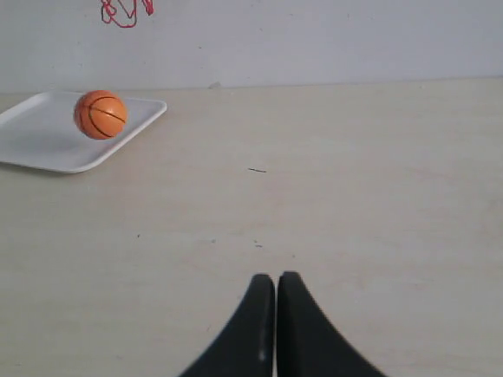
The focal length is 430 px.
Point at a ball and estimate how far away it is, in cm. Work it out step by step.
Position in the image: (101, 114)
Endpoints: (100, 90), (100, 139)
Apparent size = 139 - 90 = 49 px
Physical size: about 5.8 cm
Distance = focal length * physical size / apparent size = 430 * 5.8 / 49 = 50.9 cm
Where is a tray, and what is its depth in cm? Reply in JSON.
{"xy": [35, 139], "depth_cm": 58.8}
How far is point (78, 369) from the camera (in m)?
0.290
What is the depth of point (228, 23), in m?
0.634
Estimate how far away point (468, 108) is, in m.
0.557
